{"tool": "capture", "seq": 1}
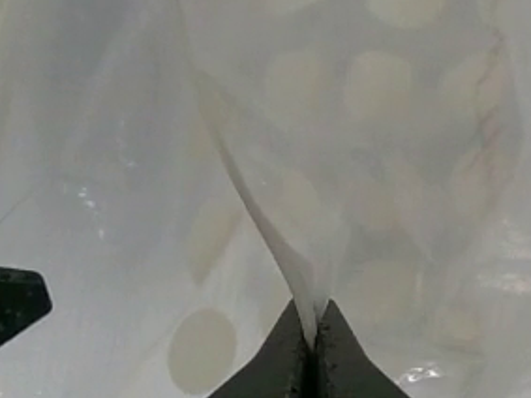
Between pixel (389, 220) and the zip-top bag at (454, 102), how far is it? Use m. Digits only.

0.059

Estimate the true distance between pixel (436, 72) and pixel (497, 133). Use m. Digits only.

0.038

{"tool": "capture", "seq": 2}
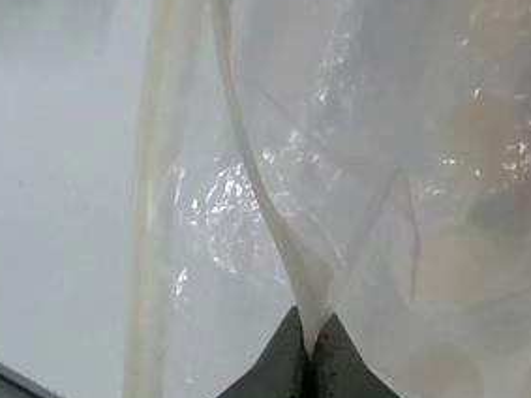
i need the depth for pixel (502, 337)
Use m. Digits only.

0.255

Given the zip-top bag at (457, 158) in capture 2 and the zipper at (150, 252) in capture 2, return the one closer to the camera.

zip-top bag

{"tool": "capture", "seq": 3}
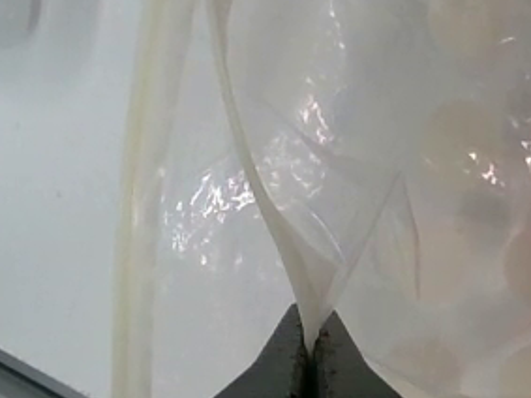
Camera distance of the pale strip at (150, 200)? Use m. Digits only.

0.346

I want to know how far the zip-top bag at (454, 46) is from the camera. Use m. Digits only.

0.269

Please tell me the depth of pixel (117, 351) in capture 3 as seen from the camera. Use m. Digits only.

0.367

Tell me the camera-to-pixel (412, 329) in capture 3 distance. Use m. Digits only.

0.287

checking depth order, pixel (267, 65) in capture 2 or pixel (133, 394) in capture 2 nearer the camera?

pixel (267, 65) in capture 2

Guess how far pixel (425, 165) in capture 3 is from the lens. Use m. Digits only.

0.279

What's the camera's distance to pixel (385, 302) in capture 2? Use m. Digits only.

0.271

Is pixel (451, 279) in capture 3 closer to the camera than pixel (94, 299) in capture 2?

yes

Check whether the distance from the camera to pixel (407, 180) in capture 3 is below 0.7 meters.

yes

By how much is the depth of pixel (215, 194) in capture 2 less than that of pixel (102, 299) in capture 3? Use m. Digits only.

0.067

